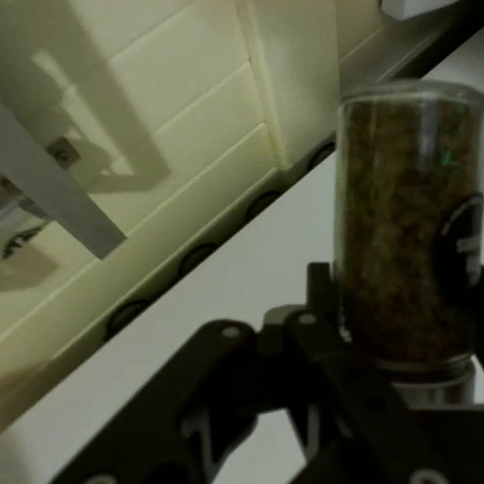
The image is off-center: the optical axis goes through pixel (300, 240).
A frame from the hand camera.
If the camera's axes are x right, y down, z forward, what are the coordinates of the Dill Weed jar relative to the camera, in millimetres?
(29, -29, 131)
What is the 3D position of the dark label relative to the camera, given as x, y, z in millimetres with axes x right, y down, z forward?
(42, 0, 136)
